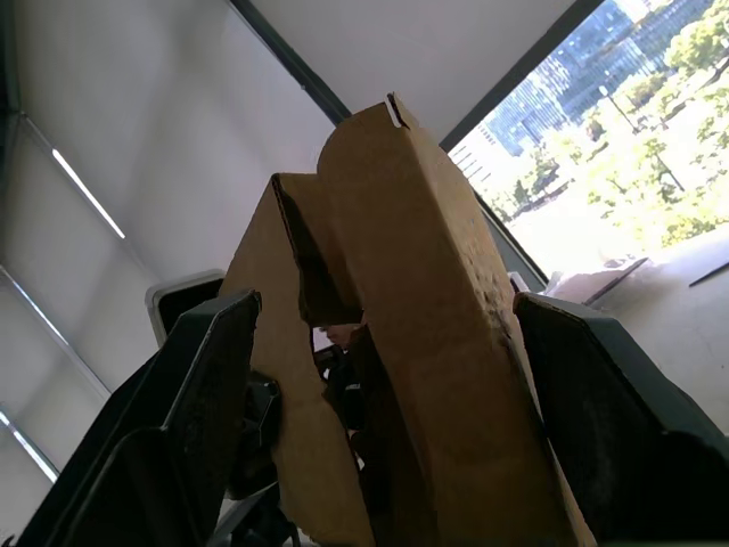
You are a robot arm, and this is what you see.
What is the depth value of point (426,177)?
0.090 m
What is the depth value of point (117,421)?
0.062 m
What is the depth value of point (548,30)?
0.750 m
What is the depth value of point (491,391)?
0.081 m
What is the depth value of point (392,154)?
0.089 m
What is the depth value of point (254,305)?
0.095 m
